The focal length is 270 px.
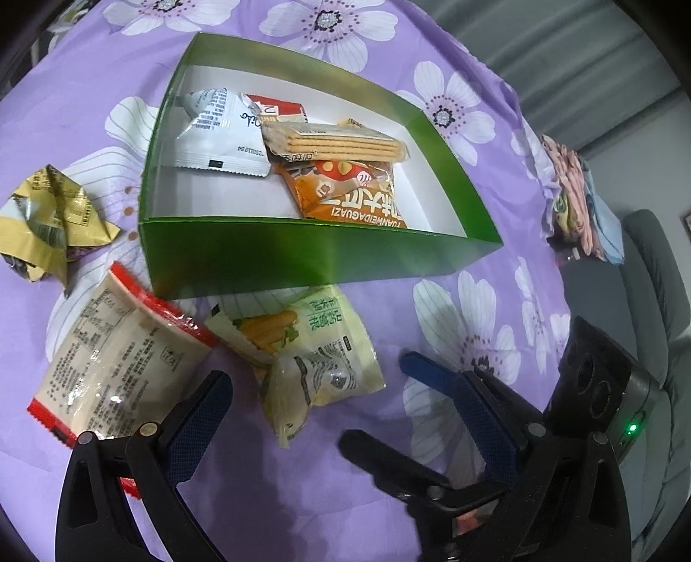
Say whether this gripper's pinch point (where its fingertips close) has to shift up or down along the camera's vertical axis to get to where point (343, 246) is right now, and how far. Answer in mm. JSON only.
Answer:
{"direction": "up", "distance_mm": 57}

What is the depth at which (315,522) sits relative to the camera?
10.7cm

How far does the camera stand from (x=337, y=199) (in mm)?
137

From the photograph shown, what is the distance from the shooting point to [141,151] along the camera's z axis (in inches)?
4.86

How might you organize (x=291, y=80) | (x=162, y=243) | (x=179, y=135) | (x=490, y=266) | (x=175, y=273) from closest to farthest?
(x=162, y=243)
(x=175, y=273)
(x=179, y=135)
(x=291, y=80)
(x=490, y=266)

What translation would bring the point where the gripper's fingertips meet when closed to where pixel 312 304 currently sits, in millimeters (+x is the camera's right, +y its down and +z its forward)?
(-16, -30, 11)

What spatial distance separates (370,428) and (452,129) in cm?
54.8

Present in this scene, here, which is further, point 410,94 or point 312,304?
point 410,94

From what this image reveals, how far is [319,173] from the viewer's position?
15.8cm

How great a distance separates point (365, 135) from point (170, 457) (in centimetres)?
20.5

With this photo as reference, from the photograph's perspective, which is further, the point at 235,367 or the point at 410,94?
the point at 410,94

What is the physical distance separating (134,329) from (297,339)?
78 mm

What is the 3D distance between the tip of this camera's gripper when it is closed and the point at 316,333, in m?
0.020

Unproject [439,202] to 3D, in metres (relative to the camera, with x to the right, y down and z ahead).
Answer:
(0.106, -0.101, 0.264)

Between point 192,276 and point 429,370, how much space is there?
0.516ft

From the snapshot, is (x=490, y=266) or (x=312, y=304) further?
(x=490, y=266)

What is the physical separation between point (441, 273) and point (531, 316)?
29.9 cm

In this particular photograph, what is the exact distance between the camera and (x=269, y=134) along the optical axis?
14.5 cm

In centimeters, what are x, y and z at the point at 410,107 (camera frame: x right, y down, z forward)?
(8.1, -22.2, 25.1)

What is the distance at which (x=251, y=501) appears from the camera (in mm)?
97

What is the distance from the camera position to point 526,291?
0.411 metres

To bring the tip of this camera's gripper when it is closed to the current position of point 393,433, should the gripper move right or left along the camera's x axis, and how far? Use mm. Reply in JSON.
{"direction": "right", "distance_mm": 34}

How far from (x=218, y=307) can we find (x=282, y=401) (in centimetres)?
5.0

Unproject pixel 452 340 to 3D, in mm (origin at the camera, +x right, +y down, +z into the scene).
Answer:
(102, 42, 230)

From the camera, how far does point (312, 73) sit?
182 mm

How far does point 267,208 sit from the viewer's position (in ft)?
0.547

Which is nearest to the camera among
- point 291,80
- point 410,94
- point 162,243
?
point 162,243
